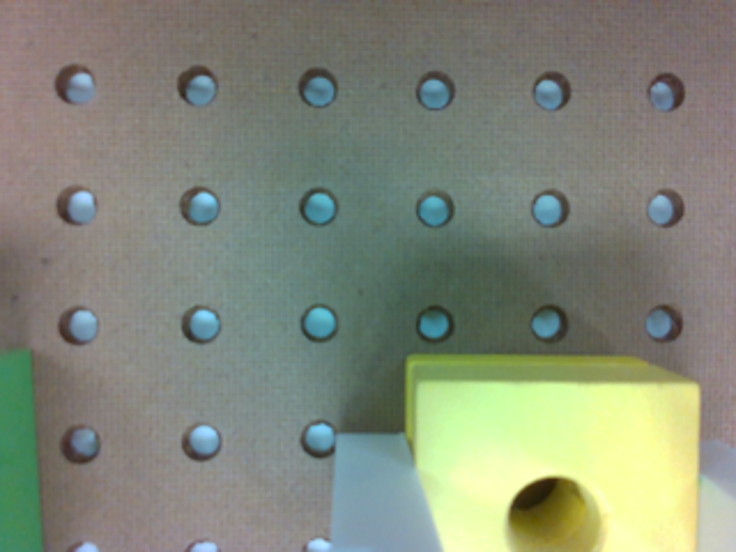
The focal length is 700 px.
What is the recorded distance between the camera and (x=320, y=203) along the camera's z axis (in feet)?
0.505

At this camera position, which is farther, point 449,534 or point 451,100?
point 451,100

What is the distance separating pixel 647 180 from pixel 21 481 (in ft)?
0.475

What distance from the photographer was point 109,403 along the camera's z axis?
151mm

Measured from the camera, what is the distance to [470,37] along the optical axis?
153 mm

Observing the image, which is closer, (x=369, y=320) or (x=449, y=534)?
(x=449, y=534)

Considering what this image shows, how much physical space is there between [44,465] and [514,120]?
124 mm

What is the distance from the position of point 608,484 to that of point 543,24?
0.096 metres

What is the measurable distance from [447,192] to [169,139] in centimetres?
6.0

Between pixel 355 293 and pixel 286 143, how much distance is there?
1.39 inches

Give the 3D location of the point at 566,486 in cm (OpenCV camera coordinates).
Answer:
(3.9, 4.2, 14.2)

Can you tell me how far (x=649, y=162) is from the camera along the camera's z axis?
0.156 m

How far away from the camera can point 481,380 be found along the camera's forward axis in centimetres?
12.3

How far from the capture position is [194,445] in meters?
0.153

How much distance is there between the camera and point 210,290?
151 millimetres

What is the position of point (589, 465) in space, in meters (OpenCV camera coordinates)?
(0.038, 0.033, 0.121)

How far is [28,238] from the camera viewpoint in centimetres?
14.9

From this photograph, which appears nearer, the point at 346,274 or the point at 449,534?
the point at 449,534

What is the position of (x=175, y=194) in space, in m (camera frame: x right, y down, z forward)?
(-0.041, -0.017, 0.150)

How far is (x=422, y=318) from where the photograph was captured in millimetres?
156

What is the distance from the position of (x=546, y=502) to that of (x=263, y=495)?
6.0cm
